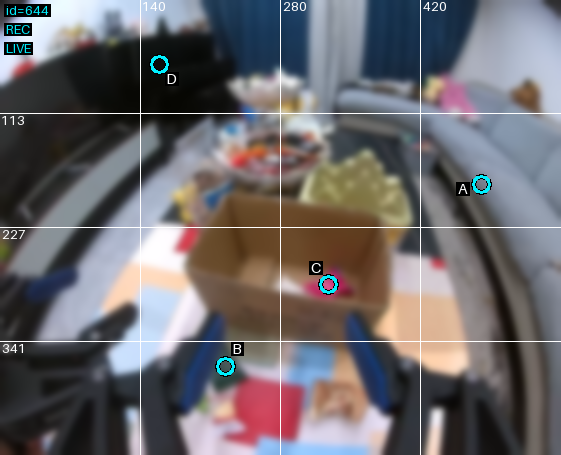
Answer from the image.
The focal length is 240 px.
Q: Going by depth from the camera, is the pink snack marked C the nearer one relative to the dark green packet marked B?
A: Nope
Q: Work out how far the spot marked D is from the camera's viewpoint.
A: 145.3 cm
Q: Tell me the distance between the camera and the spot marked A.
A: 82.6 cm
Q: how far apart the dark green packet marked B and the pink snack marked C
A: 20.1 cm
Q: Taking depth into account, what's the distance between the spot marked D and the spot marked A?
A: 232.8 cm
